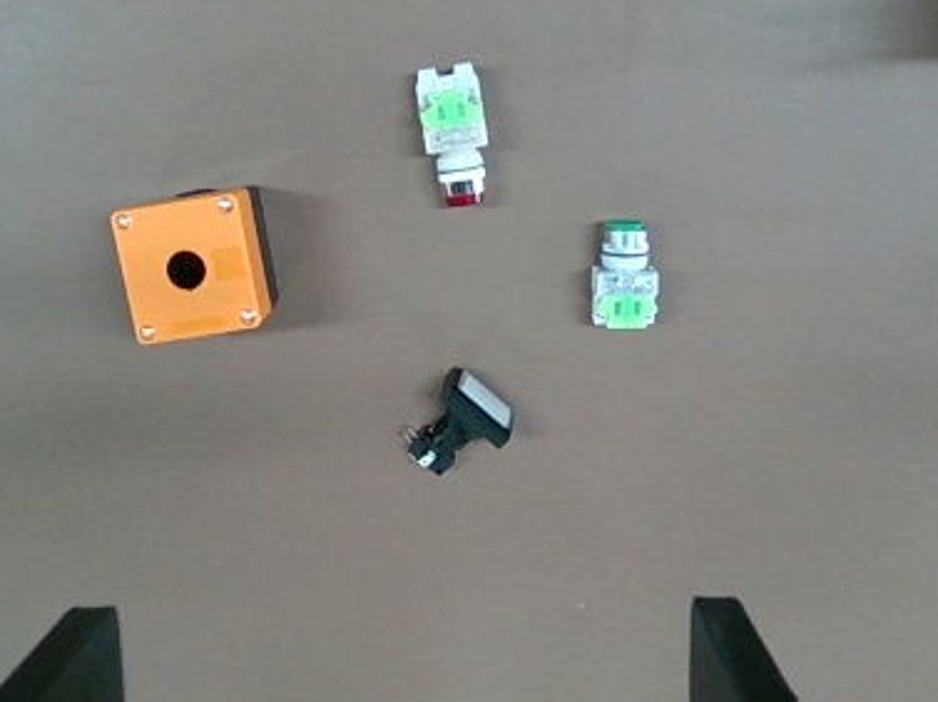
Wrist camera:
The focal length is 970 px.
Operator: What's the orange box's width? Round it. Don't use digits.
Robot: Eight centimetres
